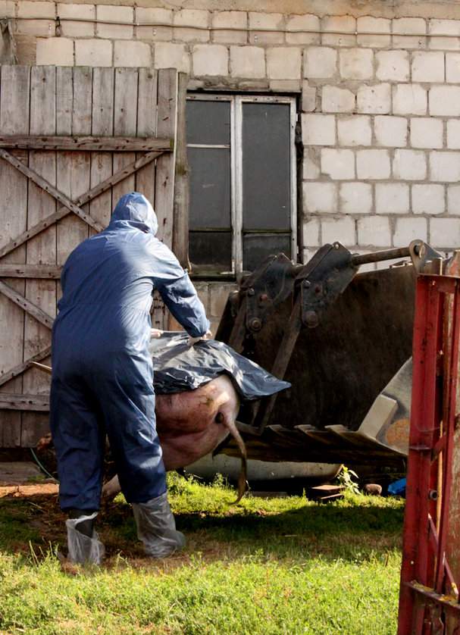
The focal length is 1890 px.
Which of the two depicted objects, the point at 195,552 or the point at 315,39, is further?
the point at 315,39

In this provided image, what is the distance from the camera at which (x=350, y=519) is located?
11836 millimetres

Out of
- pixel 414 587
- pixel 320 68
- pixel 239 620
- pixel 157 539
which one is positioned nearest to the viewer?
pixel 414 587

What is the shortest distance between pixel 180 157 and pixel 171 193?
58 centimetres

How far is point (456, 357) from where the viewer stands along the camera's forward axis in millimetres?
5742

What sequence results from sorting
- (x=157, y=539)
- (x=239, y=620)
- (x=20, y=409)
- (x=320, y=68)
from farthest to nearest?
(x=320, y=68) → (x=20, y=409) → (x=157, y=539) → (x=239, y=620)

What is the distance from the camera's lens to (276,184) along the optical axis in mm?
18031

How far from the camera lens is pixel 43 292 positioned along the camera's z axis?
15.2 meters

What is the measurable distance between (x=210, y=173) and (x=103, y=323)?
29.9 feet

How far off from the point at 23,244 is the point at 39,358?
932 millimetres

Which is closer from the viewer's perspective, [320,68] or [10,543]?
[10,543]

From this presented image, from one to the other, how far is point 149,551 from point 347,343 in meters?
3.24

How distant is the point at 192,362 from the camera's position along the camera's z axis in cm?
977

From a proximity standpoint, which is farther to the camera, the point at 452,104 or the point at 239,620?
the point at 452,104

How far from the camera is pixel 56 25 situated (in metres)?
17.4

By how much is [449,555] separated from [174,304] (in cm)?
418

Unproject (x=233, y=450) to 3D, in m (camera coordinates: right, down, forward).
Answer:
(0.02, 0.79, 11.23)

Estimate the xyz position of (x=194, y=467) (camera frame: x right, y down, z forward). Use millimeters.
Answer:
(-270, 1134, 14336)

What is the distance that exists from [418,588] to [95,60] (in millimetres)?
12528

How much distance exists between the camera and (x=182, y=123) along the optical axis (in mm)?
15719

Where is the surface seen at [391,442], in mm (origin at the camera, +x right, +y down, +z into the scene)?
(768, 593, 9000)

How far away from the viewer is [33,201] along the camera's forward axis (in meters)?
15.2

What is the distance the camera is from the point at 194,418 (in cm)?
970
